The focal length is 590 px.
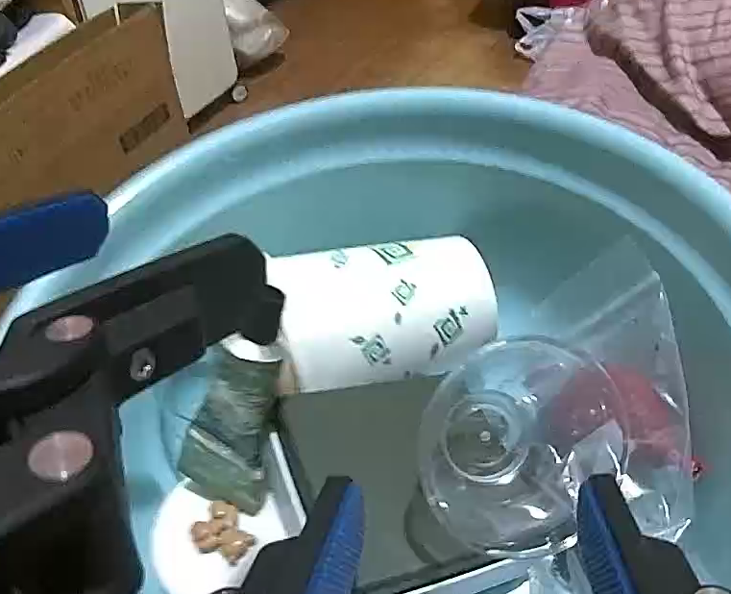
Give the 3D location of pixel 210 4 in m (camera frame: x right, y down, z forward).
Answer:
(-0.420, -0.739, 1.345)

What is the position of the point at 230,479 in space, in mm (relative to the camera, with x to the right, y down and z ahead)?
(-47, 59, 188)

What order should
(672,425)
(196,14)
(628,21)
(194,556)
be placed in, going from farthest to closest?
(196,14) > (628,21) > (194,556) > (672,425)

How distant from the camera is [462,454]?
161mm

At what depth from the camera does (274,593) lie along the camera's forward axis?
0.081m

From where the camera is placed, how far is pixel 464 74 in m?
1.550

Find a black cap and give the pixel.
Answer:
(261,315)

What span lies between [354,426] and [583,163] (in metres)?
0.125

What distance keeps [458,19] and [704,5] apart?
61.49 inches

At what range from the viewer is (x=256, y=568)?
0.288 feet

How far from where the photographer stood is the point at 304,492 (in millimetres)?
164

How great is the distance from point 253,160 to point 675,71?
1.258 ft

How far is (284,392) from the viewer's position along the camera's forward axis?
0.628 ft

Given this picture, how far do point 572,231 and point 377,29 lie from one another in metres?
1.858

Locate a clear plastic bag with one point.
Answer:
(628, 383)

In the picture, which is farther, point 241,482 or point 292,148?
point 292,148

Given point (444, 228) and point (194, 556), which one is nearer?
point (194, 556)

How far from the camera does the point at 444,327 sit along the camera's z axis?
0.692 feet

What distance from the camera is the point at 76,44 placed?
101.6 centimetres
